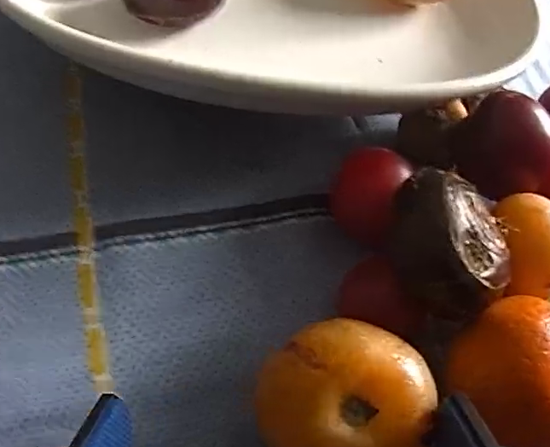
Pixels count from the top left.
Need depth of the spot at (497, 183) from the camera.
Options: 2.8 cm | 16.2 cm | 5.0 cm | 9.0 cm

16.2 cm

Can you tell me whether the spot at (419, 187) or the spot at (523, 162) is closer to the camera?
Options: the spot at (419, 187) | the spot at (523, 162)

the spot at (419, 187)

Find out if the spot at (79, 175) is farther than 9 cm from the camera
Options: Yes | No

Yes

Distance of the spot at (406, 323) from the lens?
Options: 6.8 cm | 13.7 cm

13.7 cm

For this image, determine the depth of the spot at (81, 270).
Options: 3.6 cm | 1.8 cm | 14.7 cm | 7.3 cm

14.7 cm

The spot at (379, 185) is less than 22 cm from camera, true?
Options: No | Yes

Yes

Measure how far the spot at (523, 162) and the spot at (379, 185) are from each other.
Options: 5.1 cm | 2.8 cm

5.1 cm

